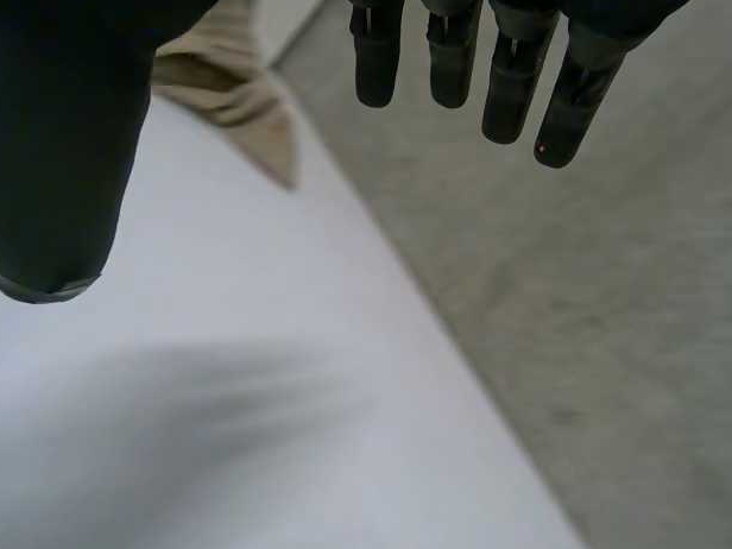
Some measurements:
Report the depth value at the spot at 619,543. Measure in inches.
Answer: 21.2 in
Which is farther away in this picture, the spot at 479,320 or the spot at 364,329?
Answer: The spot at 479,320
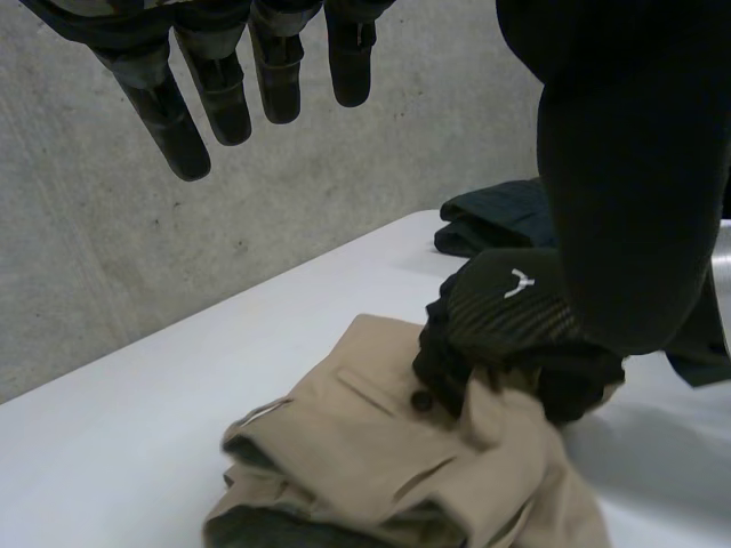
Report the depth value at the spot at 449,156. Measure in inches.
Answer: 41.5 in
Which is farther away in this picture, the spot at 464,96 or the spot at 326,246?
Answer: The spot at 464,96
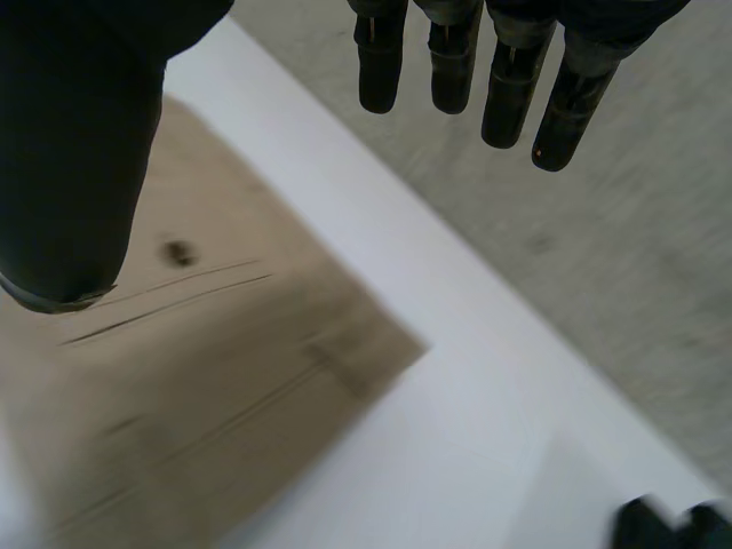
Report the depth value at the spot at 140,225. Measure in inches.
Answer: 11.8 in
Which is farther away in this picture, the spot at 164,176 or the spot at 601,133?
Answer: The spot at 601,133
